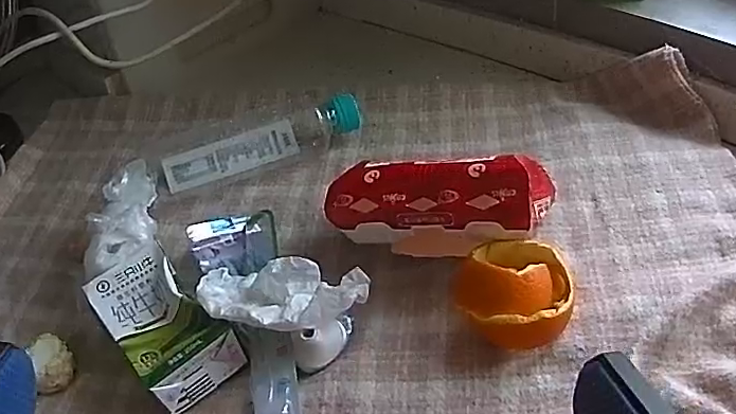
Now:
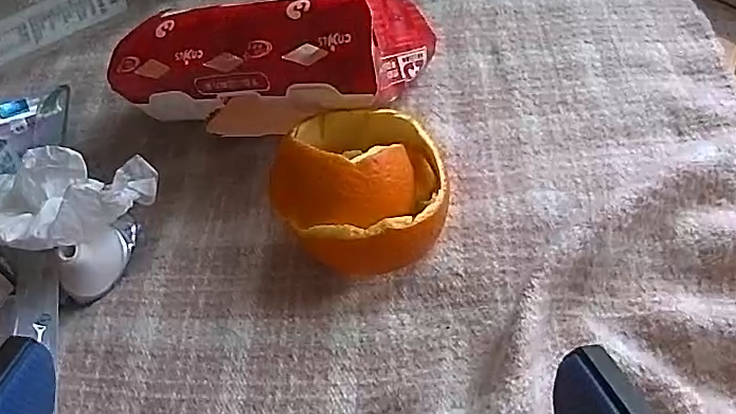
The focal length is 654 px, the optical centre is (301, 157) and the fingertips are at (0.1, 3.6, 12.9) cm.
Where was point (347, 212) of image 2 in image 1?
[514, 306]
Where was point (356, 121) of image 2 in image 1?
[510, 248]
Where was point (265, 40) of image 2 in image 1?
[453, 190]
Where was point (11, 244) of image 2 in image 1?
[266, 326]
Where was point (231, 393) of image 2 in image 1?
out of view
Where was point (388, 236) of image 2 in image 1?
[541, 322]
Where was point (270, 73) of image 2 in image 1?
[456, 214]
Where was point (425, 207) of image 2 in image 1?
[561, 304]
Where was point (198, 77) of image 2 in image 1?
[400, 214]
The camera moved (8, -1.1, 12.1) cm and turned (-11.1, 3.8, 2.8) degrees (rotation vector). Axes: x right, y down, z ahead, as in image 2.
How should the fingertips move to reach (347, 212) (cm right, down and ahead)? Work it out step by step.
Same point in image 1: (514, 306)
Lens distortion: too large to triangulate
Depth by eye ~ 24.0 cm
Right of the camera = (x - centre x) * depth / focal length = (347 - 301) * 24.0 / 654 = 1.7 cm
Down from the camera = (y - centre y) * depth / focal length = (212 - 157) * 24.0 / 654 = 2.0 cm
From the fingertips = (right, down, depth) - fingertips = (1.7, 2.0, 24.0) - (0.1, 3.6, 12.9) = (1.6, -1.6, 11.1) cm
Between the fingers? no
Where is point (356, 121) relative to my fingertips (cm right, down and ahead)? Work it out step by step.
Same point in image 1: (510, 248)
Lens distortion: too large to triangulate
Depth by eye ~ 27.3 cm
Right of the camera = (x - centre x) * depth / focal length = (356 - 301) * 27.3 / 654 = 2.3 cm
Down from the camera = (y - centre y) * depth / focal length = (121 - 157) * 27.3 / 654 = -1.5 cm
From the fingertips = (right, down, depth) - fingertips = (2.3, -1.5, 27.3) - (0.1, 3.6, 12.9) = (2.2, -5.1, 14.4) cm
Between the fingers? no
